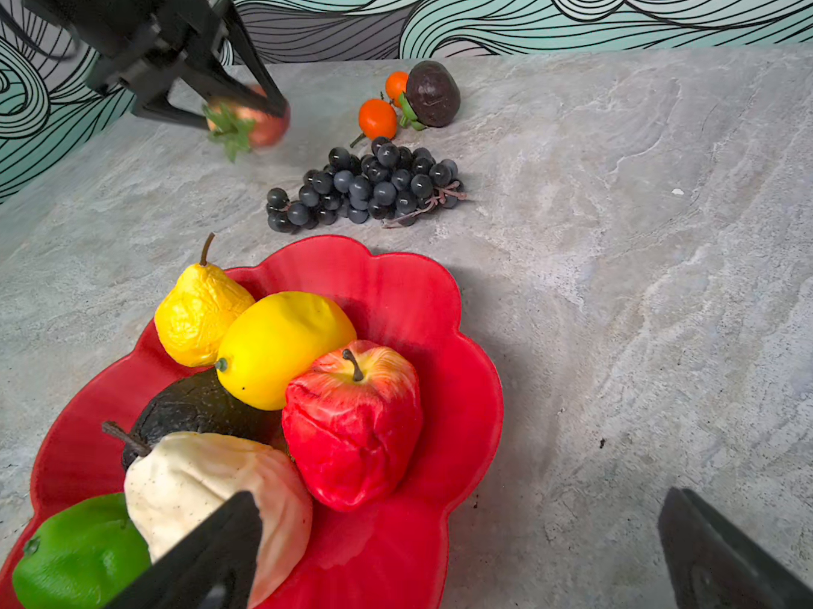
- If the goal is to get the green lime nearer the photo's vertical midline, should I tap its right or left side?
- Left.
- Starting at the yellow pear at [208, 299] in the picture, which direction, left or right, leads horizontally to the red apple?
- Right.
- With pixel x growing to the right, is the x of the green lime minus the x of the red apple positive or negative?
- Negative.
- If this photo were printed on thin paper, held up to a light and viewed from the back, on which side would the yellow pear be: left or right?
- Right.
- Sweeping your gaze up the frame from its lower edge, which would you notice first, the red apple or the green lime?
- The green lime.
